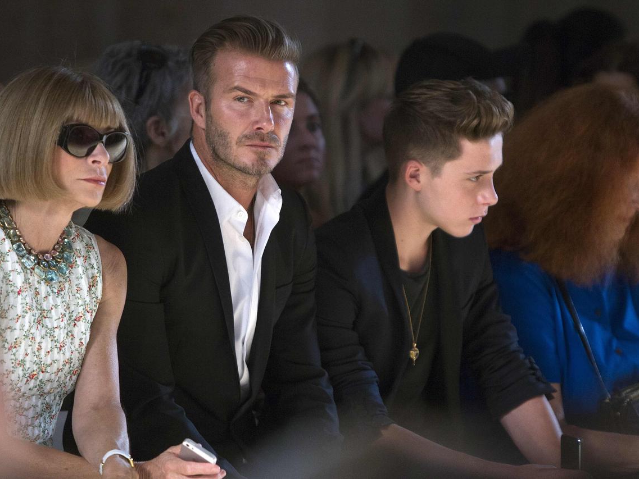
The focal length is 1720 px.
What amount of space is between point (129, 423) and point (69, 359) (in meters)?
0.38

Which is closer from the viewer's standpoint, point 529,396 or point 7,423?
point 7,423

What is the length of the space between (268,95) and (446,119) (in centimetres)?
76

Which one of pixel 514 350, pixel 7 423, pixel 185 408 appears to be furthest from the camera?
pixel 514 350

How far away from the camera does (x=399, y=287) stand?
4548 mm

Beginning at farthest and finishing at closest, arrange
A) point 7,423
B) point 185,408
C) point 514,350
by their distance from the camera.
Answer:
point 514,350 > point 185,408 > point 7,423

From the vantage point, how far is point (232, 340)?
3904 millimetres

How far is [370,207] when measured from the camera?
475 centimetres

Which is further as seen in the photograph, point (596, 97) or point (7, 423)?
point (596, 97)

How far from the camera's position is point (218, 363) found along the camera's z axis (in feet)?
12.9

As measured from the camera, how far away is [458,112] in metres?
4.62

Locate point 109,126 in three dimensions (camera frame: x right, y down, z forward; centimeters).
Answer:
(-42, -22, 341)

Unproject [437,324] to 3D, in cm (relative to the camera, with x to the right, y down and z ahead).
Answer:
(32, 23, 472)

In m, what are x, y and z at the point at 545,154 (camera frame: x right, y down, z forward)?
(0.67, -0.25, 5.10)

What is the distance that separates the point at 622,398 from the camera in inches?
184

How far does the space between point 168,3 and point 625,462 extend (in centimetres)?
263

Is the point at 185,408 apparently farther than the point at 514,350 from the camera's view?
No

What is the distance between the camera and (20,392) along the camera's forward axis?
330cm

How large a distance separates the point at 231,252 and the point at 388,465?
2.24 ft

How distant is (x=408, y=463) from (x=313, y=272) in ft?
1.80

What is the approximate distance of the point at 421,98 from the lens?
475 cm

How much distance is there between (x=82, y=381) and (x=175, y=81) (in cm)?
214

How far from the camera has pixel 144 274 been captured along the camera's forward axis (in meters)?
3.77
